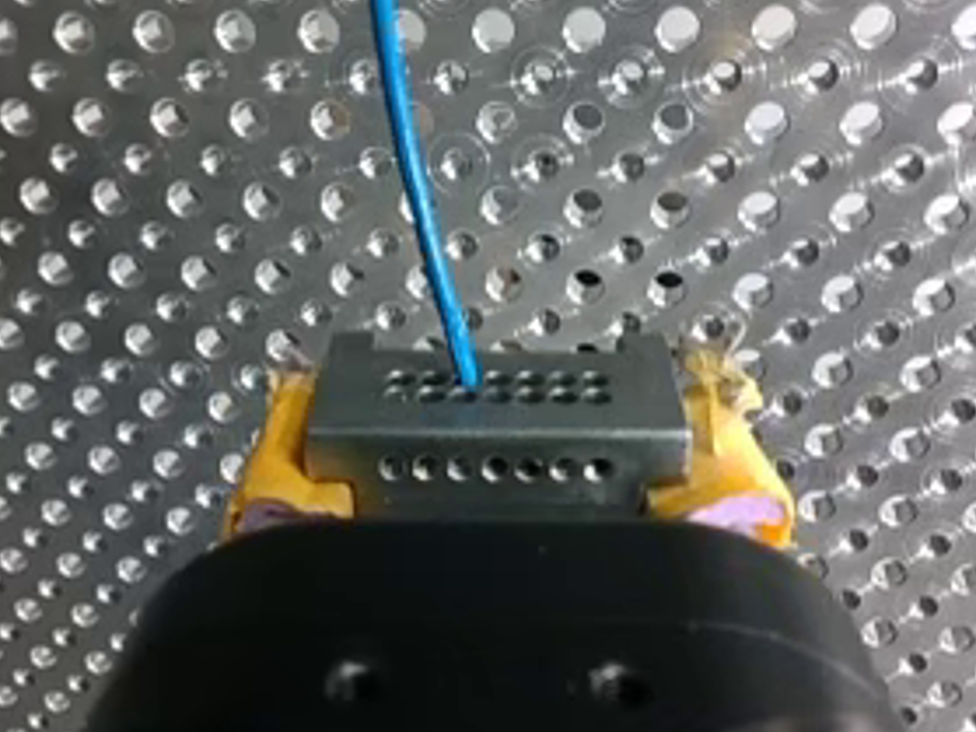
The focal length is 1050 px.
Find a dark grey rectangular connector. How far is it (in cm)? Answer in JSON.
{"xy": [554, 439], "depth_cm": 12.1}
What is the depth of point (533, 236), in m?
0.247
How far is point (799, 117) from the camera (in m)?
0.223
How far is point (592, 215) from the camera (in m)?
0.244
